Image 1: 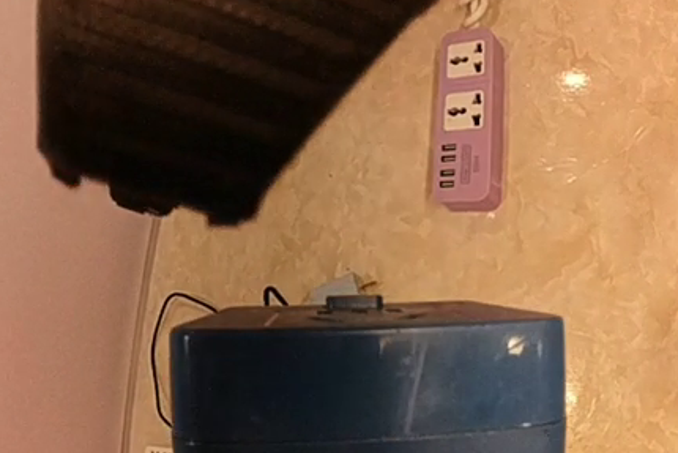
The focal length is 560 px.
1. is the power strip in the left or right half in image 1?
Right.
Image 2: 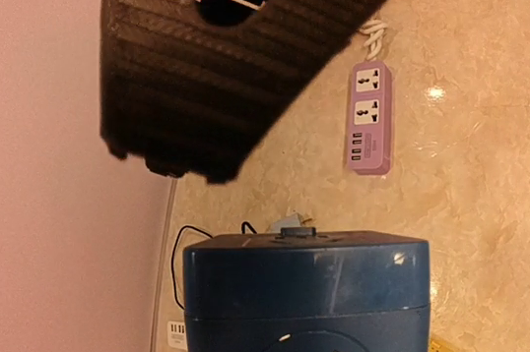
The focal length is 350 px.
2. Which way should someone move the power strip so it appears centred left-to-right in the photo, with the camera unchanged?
Left.
